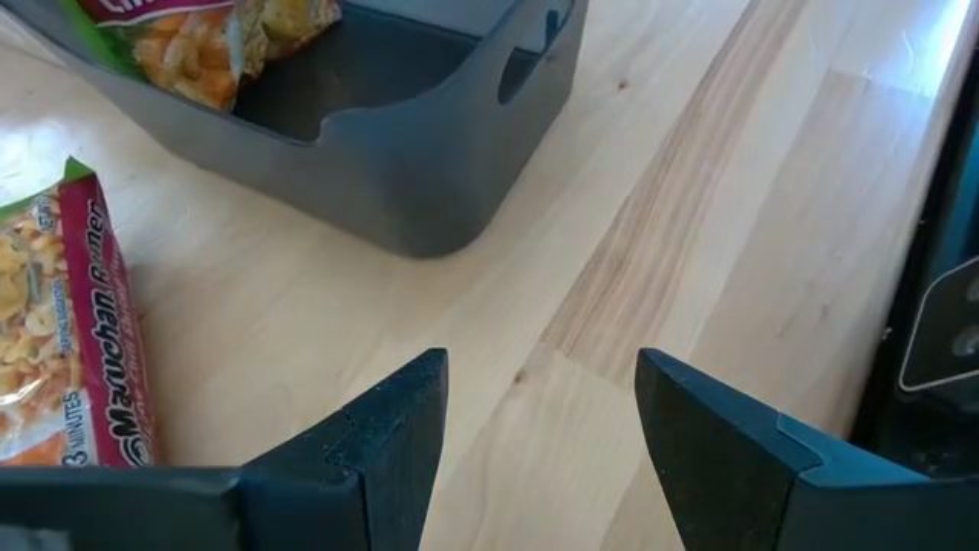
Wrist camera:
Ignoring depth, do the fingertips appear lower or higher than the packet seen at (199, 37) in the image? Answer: In the image, the fingertips appear lower than the packet seen at (199, 37).
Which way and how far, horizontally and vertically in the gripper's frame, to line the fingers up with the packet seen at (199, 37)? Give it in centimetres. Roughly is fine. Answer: Shift 13 centimetres to the left and 8 centimetres up.
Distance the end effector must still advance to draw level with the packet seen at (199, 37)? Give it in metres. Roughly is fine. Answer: 0.13 metres along the approach axis.
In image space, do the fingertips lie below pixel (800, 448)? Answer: No.
